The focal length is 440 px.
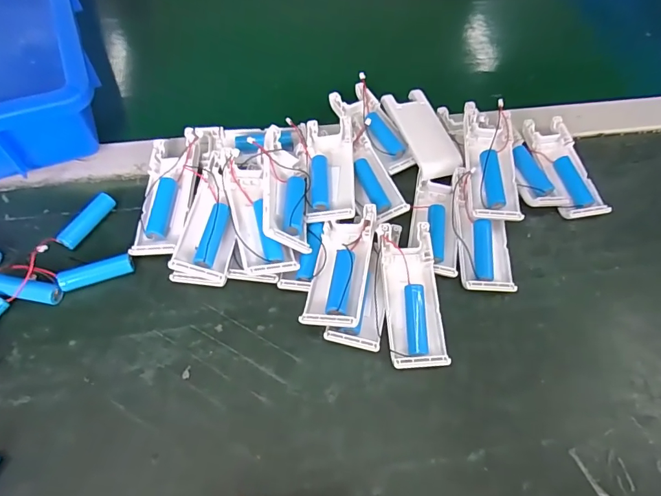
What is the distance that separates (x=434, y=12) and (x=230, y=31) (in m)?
0.401

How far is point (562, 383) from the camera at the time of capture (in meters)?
0.306

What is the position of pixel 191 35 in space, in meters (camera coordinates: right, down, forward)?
(-0.232, -0.354, 0.730)

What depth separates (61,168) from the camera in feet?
1.191

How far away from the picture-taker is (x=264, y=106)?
86.4cm

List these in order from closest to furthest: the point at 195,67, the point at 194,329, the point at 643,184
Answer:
the point at 194,329 < the point at 643,184 < the point at 195,67

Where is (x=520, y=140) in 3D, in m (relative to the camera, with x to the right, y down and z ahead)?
(0.176, -0.100, 0.404)

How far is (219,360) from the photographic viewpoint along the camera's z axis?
301 mm

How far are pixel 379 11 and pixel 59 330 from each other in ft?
2.716

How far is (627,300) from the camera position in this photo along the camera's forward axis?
0.341 meters

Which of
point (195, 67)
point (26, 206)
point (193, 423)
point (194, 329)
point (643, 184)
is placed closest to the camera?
point (193, 423)

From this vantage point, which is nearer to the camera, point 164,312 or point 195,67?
point 164,312

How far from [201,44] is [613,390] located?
75.4cm

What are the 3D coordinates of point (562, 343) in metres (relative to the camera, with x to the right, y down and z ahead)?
(0.171, 0.070, 0.322)

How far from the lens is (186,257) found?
0.315 m

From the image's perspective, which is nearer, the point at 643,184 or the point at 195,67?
the point at 643,184

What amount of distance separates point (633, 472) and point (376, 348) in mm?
179

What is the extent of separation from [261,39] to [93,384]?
709mm

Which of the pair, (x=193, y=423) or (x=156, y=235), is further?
(x=156, y=235)

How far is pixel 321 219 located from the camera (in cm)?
33.7

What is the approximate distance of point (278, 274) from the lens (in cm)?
32.4

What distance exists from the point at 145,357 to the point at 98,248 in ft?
0.339

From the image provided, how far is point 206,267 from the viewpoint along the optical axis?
30.6 centimetres
